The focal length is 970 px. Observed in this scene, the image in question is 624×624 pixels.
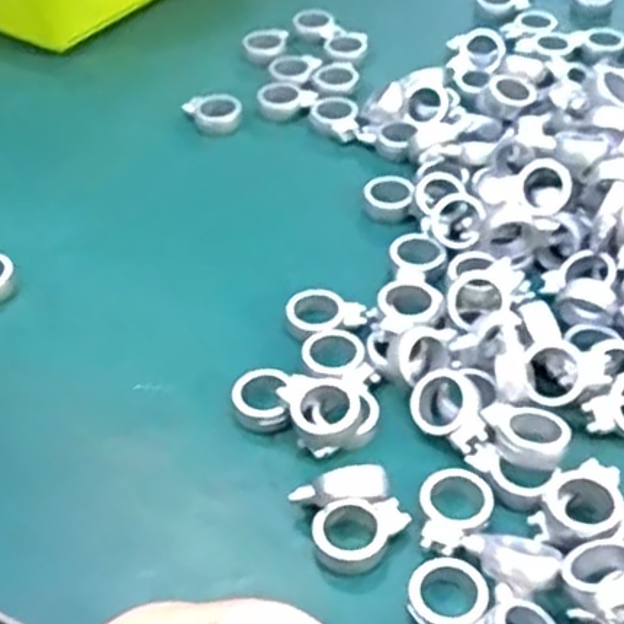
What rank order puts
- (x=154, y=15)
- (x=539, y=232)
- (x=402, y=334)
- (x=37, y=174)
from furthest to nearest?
(x=154, y=15) → (x=37, y=174) → (x=539, y=232) → (x=402, y=334)

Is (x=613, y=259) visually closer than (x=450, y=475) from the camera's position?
No

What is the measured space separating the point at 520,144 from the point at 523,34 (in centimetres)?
16.1

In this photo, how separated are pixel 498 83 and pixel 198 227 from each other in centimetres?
17.9

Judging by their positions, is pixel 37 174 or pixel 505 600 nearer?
pixel 505 600

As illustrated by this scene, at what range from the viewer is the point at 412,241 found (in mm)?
446

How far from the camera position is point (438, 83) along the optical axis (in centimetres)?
53.5

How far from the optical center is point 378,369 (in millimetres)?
394

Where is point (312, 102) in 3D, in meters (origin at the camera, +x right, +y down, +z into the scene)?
(0.001, -0.117, 0.549)

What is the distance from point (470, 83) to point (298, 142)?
0.104 metres

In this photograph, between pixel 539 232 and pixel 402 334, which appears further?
pixel 539 232

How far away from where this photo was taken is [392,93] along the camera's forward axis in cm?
53.0

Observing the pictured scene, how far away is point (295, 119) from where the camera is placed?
546 millimetres

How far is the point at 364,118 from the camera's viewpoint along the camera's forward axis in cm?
53.1

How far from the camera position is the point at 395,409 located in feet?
1.264

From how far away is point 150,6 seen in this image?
63.8 centimetres

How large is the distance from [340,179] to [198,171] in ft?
0.256

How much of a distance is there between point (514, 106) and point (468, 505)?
0.834ft

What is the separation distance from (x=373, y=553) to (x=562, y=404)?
97 mm

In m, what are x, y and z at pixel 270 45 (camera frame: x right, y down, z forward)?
(-0.025, -0.159, 0.591)

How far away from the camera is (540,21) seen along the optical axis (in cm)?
61.3

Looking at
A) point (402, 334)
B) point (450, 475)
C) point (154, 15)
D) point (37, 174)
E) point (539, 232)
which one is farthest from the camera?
point (154, 15)

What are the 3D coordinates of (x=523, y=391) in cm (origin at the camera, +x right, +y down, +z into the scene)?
(8.1, 3.1, 37.2)
